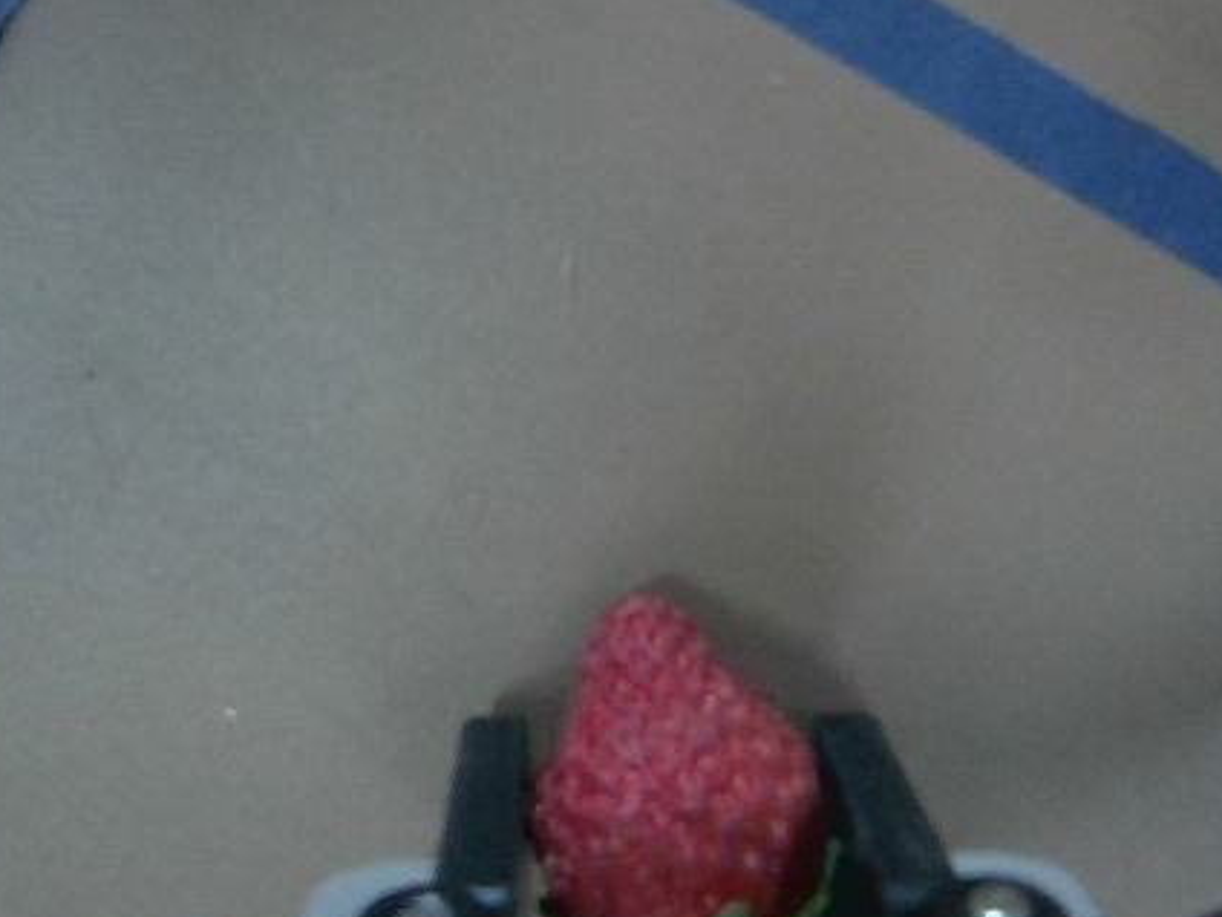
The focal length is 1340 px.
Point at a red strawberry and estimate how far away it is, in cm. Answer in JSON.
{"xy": [678, 803], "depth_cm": 13.2}
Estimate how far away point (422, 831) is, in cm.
15.9
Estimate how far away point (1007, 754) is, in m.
0.150
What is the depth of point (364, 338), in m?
0.148
